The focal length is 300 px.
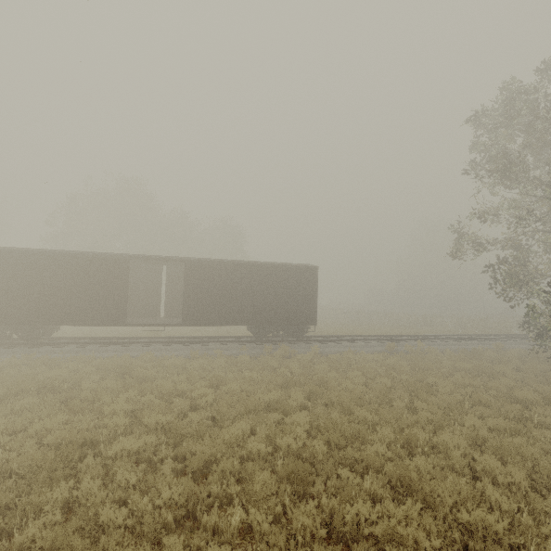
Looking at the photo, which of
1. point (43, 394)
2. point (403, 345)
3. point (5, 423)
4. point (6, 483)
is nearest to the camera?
point (6, 483)

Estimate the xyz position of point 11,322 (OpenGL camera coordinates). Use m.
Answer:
(-12.68, -2.27, -14.49)

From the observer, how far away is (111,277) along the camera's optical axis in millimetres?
15595

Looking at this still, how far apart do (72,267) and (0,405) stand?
8.26m

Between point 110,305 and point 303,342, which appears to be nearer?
point 110,305

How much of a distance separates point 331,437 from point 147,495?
385 cm

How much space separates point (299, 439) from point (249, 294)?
10.9m

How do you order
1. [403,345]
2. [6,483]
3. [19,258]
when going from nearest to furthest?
[6,483] < [19,258] < [403,345]

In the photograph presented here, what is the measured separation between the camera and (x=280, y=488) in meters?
5.28

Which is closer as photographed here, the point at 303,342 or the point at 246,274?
the point at 246,274

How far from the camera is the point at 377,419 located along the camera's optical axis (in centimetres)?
800

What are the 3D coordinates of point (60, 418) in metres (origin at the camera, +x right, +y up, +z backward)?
(-5.50, -3.68, -7.71)

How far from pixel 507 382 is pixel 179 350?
50.2 feet

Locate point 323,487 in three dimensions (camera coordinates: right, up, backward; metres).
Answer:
(0.90, -3.96, -5.54)

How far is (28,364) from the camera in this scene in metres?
13.0

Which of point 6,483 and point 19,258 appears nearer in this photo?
point 6,483

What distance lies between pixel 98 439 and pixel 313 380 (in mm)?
7118

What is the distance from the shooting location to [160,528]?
469 centimetres

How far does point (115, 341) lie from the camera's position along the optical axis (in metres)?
16.2

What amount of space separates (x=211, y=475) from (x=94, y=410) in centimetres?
473

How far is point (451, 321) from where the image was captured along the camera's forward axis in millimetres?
33919

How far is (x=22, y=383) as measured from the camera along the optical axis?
9.83 metres

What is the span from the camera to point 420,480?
5.33m
